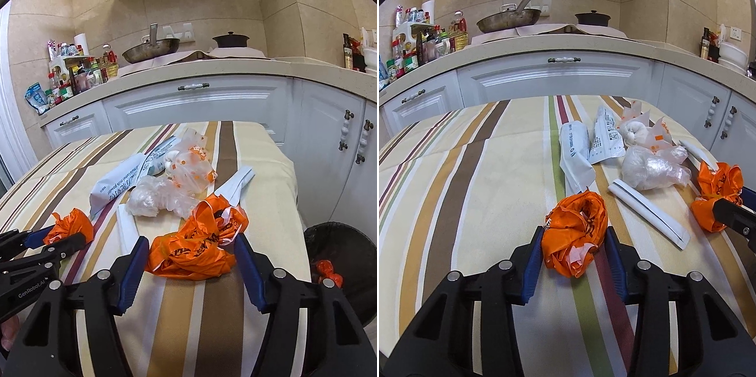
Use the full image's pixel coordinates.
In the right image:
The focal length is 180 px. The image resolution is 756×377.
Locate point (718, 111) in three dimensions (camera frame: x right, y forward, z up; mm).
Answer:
(481, 379, 247)

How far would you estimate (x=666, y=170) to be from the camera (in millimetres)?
144

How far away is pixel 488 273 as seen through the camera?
2.73 inches

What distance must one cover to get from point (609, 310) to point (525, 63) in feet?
2.221

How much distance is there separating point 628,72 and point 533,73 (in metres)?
0.392

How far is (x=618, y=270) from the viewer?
0.077 meters

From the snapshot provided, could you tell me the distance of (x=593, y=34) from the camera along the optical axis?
48.5 cm

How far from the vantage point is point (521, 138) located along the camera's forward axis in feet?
0.796

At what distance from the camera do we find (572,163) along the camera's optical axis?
0.501 ft

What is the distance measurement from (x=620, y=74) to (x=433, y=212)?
761 mm

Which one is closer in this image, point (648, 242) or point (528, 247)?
point (528, 247)

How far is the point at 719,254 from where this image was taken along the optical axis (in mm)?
110

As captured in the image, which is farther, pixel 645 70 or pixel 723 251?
pixel 645 70

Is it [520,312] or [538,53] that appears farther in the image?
[538,53]

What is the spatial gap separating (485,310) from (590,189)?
13.9cm

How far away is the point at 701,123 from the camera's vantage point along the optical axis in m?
0.469

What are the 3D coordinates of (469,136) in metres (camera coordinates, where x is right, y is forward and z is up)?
(-0.167, 0.261, 0.088)
